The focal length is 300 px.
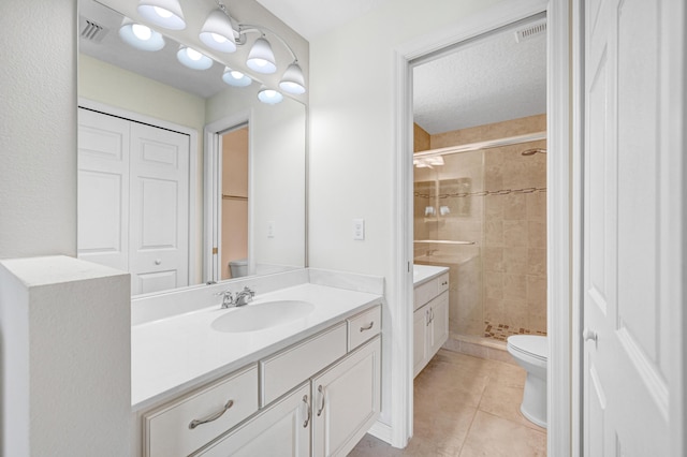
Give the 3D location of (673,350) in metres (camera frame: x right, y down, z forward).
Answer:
(0.36, 0.13, 0.33)

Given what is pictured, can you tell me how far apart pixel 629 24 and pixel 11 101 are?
144 cm

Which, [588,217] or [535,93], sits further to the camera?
[535,93]

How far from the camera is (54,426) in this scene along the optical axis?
0.50 metres

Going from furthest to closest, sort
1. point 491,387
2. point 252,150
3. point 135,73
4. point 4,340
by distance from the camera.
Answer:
point 491,387, point 252,150, point 135,73, point 4,340

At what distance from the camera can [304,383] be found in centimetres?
113

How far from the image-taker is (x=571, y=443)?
3.86ft

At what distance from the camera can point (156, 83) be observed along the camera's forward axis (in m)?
1.27

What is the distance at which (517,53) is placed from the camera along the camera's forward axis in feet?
6.59

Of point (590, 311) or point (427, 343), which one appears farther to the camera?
point (427, 343)

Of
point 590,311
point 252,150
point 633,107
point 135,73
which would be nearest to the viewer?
point 633,107

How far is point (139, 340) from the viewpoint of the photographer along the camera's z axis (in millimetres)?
1017

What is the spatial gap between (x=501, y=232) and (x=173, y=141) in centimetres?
283

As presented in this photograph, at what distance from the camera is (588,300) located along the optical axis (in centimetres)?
100

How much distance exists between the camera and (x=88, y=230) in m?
1.05

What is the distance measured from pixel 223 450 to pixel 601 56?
4.82 ft

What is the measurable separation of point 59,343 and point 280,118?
158 centimetres

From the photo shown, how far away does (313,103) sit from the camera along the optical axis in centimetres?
194

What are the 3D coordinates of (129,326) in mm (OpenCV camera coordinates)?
(-410, 188, 581)

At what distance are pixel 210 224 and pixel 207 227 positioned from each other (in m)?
0.02

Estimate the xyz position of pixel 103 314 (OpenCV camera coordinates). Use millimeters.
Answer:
(-433, 156, 547)

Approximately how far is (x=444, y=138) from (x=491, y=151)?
2.07 feet

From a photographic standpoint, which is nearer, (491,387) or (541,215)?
(491,387)
